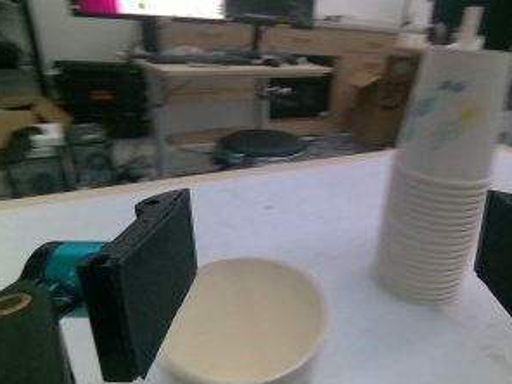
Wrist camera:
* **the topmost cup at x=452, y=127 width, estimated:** 5.8 cm
